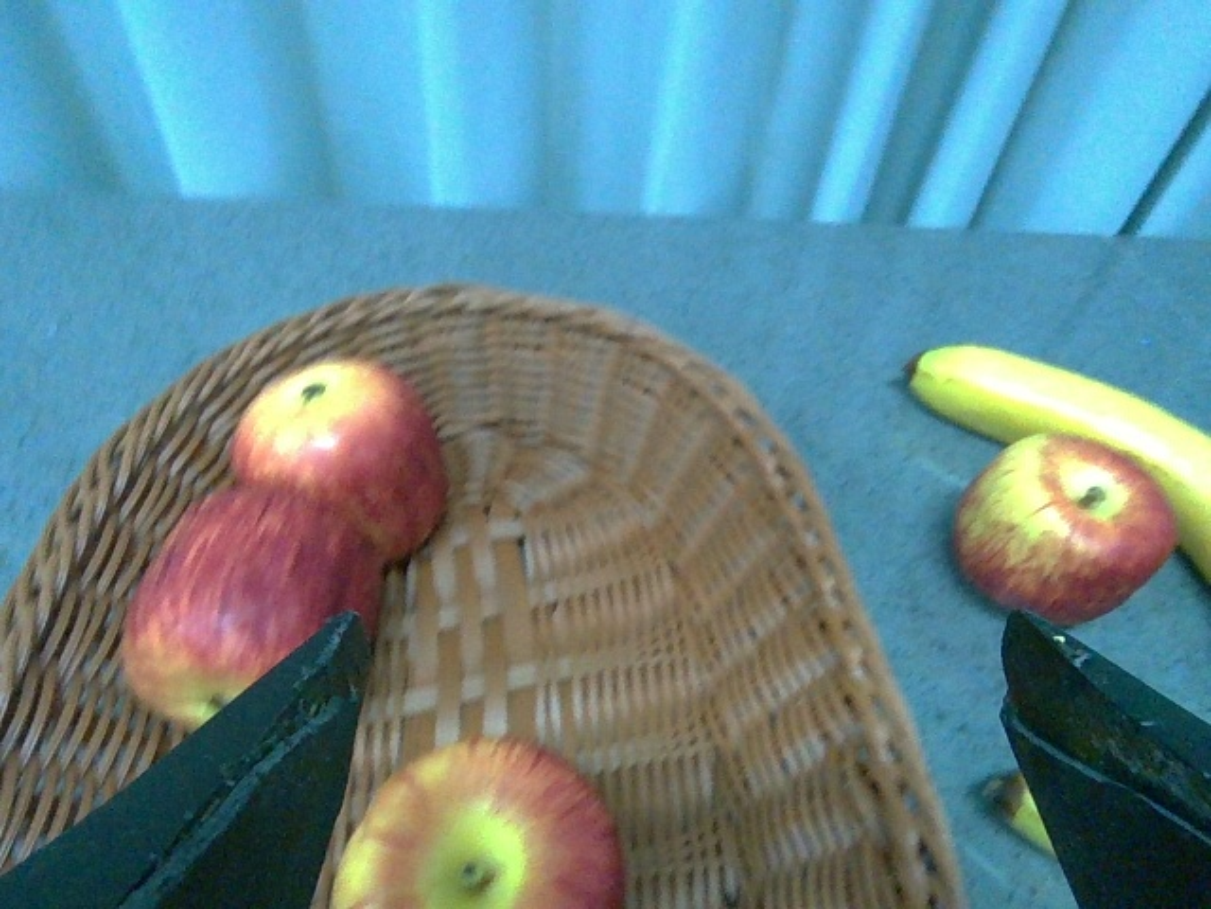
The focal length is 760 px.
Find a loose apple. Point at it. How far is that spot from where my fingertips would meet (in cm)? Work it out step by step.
Where the fingertips would meet: at (670, 625), depth ≈ 10.2 cm
Loose apple: at (1060, 529), depth ≈ 26.1 cm
Forward = object depth - fingertip depth = 26.1 - 10.2 = 15.9 cm
Right of the fingertips ≈ 15.0 cm
Down from the fingertips ≈ 0.1 cm
Distance = sqrt(forward^2 + right^2 + down^2) = sqrt(15.9^2 + 15.0^2 + 0.1^2) = 21.9 cm
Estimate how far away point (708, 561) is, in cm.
27.5
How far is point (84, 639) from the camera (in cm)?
21.6
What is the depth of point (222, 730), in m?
0.08
